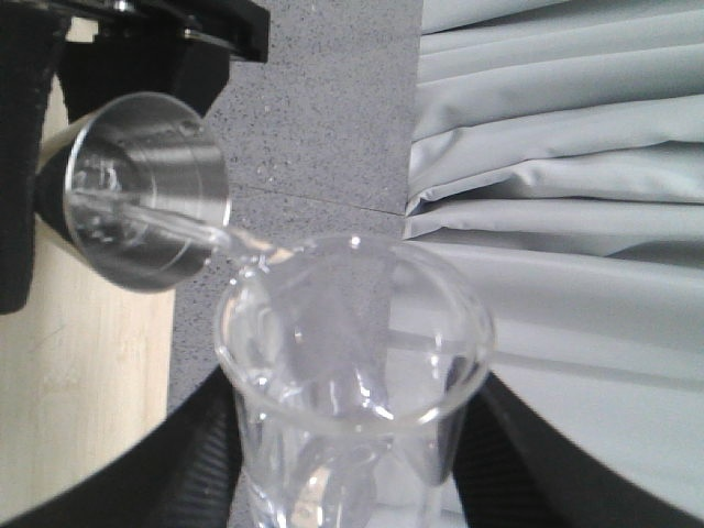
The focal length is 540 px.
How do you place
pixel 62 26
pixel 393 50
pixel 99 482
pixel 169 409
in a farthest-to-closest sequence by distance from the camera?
pixel 393 50 > pixel 169 409 > pixel 62 26 > pixel 99 482

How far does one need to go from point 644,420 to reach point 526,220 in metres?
0.217

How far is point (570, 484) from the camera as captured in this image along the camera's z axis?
0.071m

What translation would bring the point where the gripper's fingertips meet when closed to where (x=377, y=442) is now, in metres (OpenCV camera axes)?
(0.004, 0.006, -0.009)

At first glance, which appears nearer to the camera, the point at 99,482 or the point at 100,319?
the point at 99,482

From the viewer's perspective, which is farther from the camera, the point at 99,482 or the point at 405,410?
the point at 405,410

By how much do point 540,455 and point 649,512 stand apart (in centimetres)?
1.6

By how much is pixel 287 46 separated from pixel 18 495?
1.092 feet

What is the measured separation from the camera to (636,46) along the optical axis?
0.478 metres

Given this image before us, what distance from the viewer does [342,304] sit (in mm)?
125

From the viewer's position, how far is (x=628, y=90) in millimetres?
491

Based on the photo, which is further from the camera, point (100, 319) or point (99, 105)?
point (100, 319)

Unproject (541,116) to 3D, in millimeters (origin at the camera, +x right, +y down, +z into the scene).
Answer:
(184, -135, 537)

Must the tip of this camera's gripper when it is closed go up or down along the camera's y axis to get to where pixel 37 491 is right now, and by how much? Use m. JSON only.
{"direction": "down", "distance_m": 0.083}

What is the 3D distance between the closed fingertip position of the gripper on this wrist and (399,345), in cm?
1.6

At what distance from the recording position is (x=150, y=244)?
0.130 m

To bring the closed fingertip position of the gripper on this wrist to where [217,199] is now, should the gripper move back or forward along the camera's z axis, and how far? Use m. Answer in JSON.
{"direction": "forward", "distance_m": 0.022}

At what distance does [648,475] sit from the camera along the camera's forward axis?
490 millimetres

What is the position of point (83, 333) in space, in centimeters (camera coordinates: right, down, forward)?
(-13.8, 4.1, 27.5)

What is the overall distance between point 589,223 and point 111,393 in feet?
1.341

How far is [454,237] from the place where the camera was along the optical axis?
1.889 feet

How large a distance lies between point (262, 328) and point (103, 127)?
0.055 m

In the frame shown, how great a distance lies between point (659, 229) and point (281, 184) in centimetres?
32.1

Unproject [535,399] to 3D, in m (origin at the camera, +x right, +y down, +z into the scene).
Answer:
(0.186, 0.153, 0.563)

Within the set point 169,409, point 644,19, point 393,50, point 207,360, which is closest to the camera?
point 169,409

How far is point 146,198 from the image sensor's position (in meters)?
0.136

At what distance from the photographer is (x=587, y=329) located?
527 mm
